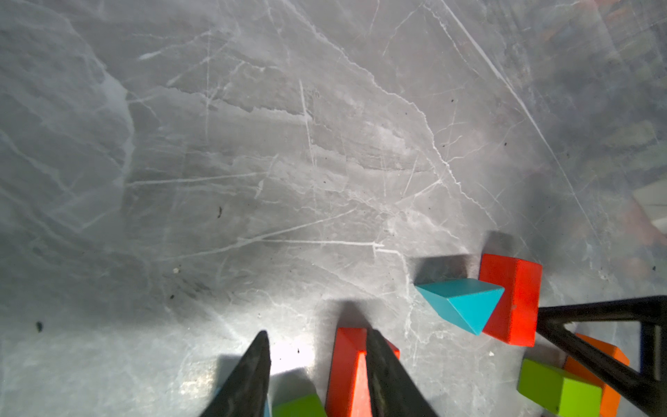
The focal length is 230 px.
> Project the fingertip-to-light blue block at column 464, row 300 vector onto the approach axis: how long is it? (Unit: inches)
1.9 inches more.
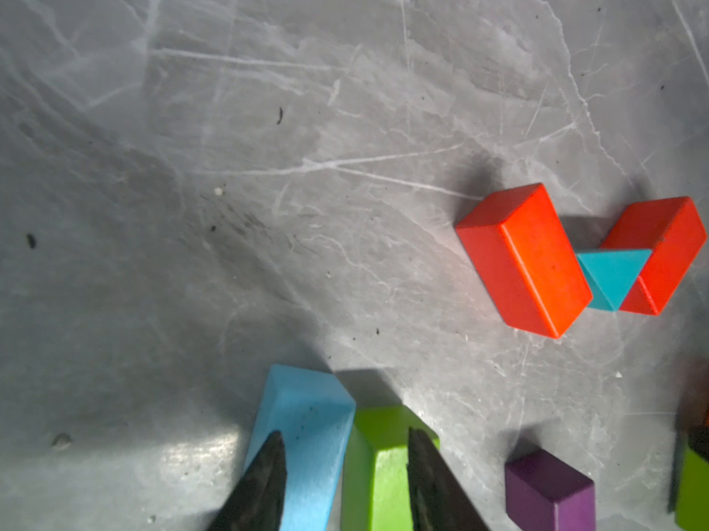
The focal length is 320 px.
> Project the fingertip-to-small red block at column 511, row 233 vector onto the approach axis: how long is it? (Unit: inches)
2.3 inches more.
